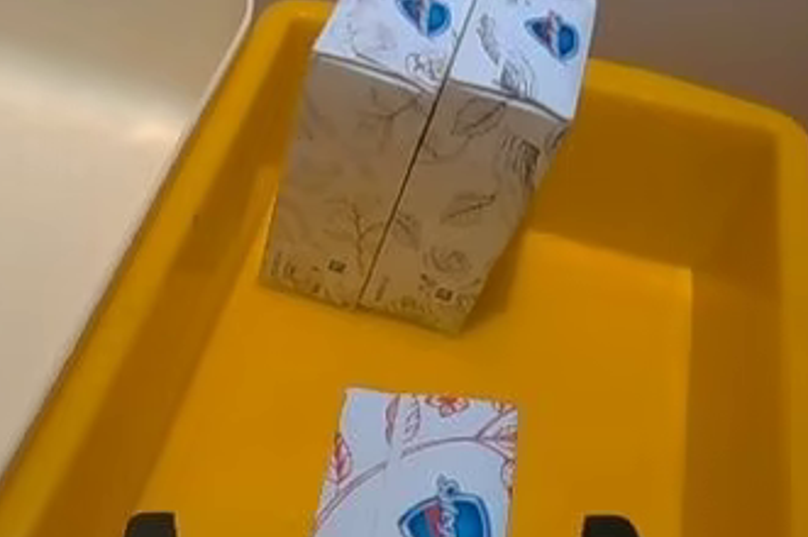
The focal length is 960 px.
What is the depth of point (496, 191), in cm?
27.0
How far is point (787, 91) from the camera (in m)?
0.32
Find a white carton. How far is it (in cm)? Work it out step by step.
Position in the image: (391, 35)
Edges: (302, 101), (416, 143)
Span in the image = √((416 − 302)² + (143 − 101)²) = 121 px
Physical span ≈ 3.3 cm
Depth = focal length × physical span ÷ span in the image = 960 × 3.3 ÷ 121 = 26.2 cm
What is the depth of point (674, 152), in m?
0.32
